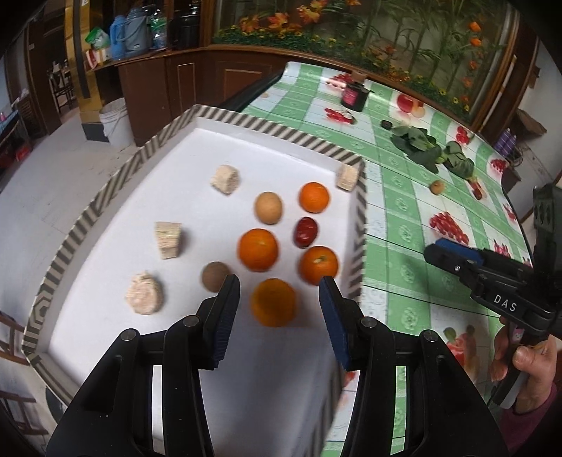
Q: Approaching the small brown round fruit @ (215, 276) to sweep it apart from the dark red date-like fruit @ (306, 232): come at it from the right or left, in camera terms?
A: right
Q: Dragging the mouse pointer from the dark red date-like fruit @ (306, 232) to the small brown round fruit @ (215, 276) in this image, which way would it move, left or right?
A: left
